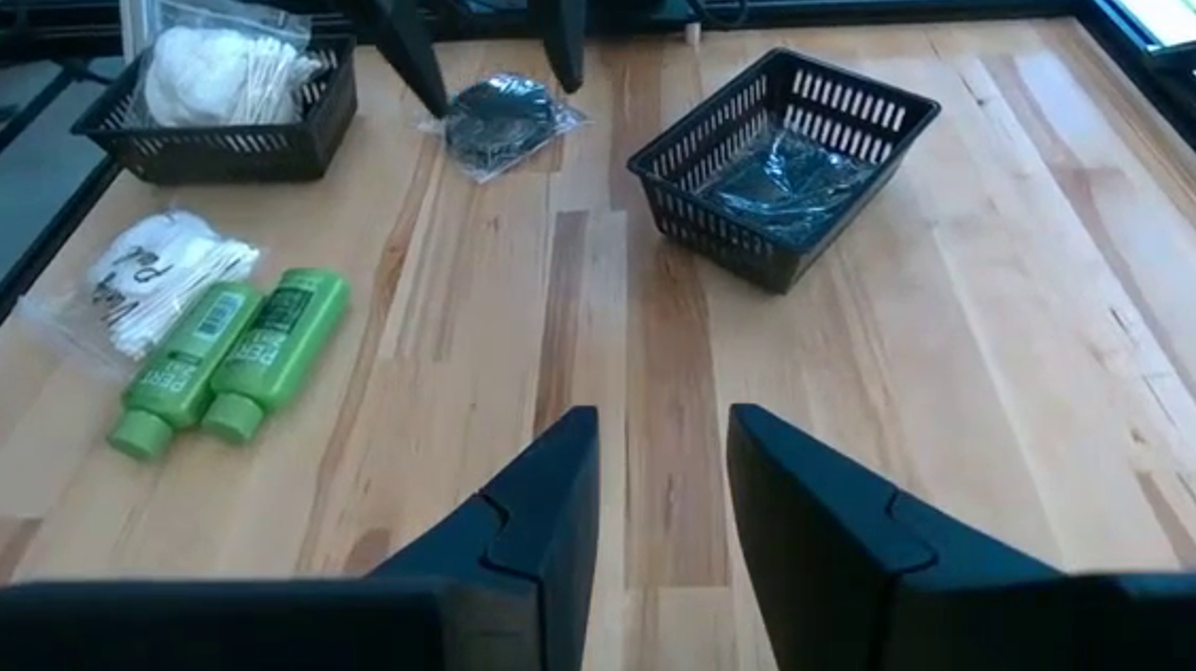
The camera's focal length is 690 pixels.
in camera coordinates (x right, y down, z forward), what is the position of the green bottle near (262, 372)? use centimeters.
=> (-16.6, 3.0, 32.9)
